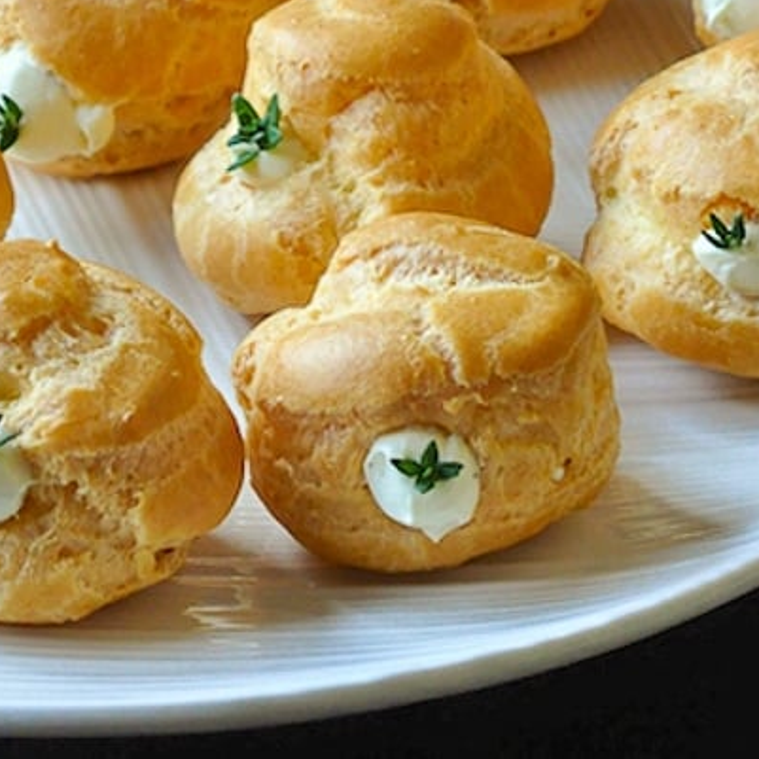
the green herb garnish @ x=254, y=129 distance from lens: 46.2 cm
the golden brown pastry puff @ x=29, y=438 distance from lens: 41.2 cm
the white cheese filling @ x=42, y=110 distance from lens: 48.4 cm
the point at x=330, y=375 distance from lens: 41.9 cm
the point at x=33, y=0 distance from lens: 48.5 cm
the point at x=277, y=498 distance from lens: 42.7 cm
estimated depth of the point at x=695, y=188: 45.2 cm
